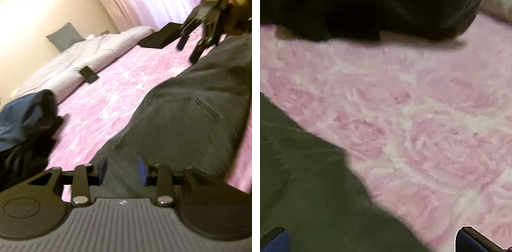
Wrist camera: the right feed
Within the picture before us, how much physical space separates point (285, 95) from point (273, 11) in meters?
0.30

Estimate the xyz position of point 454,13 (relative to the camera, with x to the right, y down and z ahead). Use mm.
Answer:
(126, -207, 570)

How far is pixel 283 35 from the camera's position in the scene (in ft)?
1.98

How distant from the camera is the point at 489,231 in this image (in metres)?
0.26

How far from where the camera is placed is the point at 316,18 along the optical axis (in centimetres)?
58.4

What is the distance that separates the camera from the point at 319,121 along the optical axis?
1.286ft

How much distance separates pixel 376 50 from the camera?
563 mm

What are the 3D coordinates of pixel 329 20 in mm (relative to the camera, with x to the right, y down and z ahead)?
(-105, -201, 594)

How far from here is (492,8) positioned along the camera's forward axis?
818mm

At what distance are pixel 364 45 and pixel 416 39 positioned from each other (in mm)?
106

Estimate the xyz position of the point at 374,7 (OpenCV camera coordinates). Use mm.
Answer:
(-20, -221, 580)

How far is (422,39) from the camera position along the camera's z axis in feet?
2.03

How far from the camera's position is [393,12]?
581 millimetres

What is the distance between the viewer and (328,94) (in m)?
0.44
